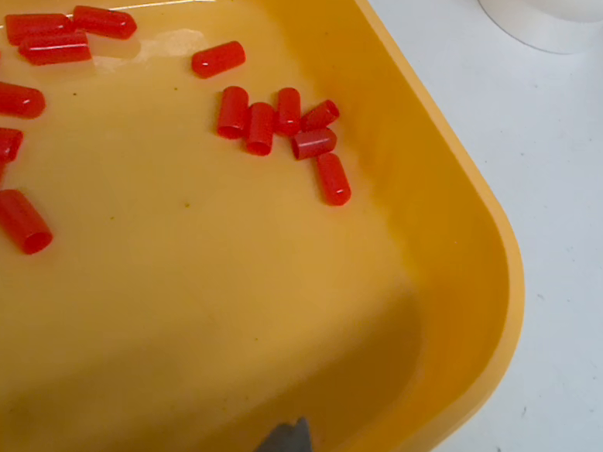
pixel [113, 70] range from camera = 26.4cm
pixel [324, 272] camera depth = 22.3cm
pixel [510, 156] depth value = 26.1cm
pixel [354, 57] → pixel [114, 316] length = 12.7cm
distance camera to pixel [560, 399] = 20.3cm
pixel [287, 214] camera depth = 23.5cm
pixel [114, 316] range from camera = 21.5cm
